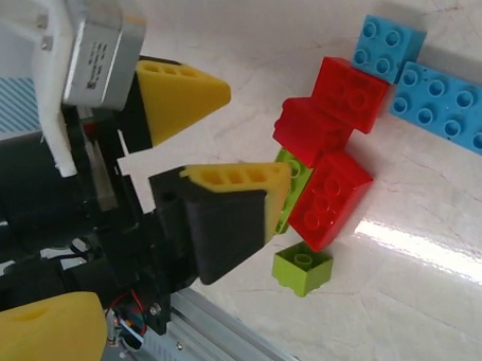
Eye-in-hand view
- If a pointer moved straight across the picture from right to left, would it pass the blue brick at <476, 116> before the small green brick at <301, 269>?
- yes
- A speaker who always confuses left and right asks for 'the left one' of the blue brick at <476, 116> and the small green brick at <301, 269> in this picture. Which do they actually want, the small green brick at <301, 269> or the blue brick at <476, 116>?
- the blue brick
